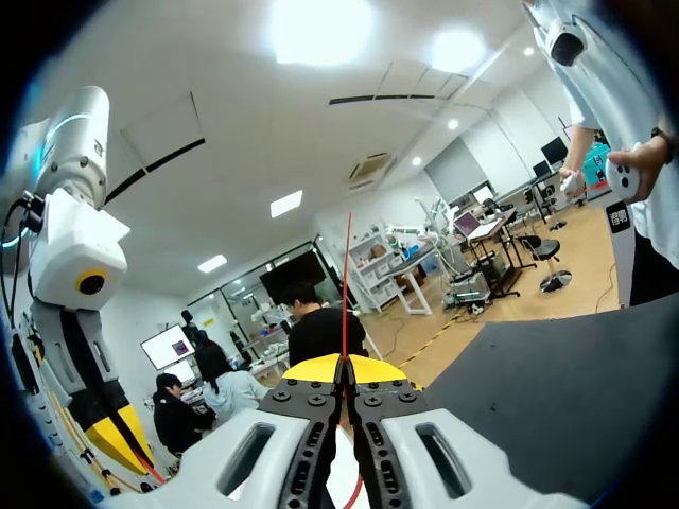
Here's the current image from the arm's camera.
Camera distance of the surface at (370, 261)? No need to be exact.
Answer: Approximately 4.71m.
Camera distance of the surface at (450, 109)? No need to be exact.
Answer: Approximately 2.77m.
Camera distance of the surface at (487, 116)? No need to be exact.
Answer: Approximately 3.29m.
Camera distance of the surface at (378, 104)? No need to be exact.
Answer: Approximately 2.21m.
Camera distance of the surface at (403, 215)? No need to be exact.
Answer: Approximately 5.19m.
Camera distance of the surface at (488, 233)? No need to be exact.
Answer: Approximately 1.75m.
